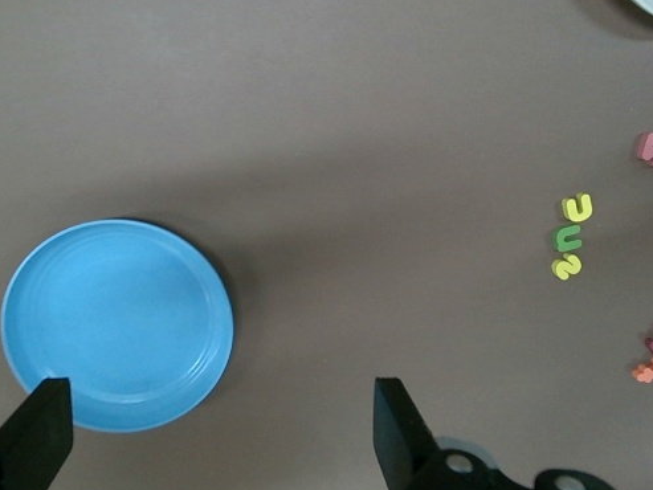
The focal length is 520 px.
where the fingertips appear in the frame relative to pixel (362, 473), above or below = Above
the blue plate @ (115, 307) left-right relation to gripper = Left
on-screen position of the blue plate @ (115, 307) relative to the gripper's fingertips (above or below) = Above
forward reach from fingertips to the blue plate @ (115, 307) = 29.1 centimeters
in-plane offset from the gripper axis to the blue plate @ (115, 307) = Left: 11.7 centimeters, then down: 6.6 centimeters
